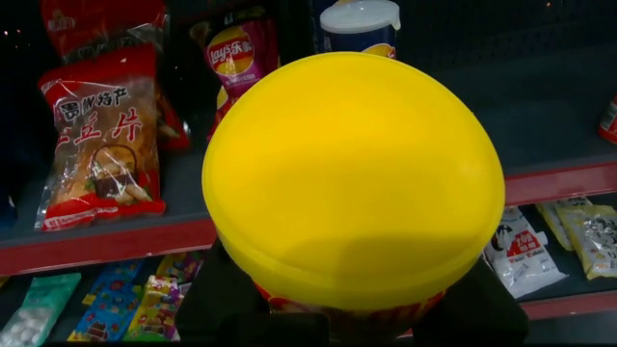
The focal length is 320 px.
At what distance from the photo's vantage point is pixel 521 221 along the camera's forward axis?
74.0 cm

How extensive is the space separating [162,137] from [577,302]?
891mm

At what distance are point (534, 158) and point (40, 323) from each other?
40.62 inches

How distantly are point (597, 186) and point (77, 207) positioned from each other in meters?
0.636

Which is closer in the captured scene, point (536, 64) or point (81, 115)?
point (81, 115)

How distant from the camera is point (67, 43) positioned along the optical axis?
1.628 ft

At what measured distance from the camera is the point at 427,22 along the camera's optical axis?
0.542 metres

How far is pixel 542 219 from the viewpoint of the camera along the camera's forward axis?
0.781 metres

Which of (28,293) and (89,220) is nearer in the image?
(89,220)

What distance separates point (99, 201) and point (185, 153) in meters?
0.141

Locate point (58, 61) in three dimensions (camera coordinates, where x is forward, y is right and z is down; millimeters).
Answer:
(536, -431, -196)

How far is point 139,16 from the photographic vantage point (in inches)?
19.35

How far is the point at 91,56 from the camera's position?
1.623ft

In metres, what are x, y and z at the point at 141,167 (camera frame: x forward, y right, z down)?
(0.413, -0.221, -0.011)

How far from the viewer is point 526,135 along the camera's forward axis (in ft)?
1.434

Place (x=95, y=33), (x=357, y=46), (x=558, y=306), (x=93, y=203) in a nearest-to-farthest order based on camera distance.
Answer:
(x=357, y=46) < (x=93, y=203) < (x=95, y=33) < (x=558, y=306)

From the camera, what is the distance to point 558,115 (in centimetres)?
45.8

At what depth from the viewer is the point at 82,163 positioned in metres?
0.412

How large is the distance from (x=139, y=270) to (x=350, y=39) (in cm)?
79.7

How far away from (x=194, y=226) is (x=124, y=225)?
0.093 m

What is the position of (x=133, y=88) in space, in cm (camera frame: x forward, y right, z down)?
(44.7, -25.1, -12.5)

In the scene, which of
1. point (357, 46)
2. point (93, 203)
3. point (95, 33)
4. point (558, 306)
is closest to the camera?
point (357, 46)

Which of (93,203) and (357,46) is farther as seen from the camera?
(93,203)
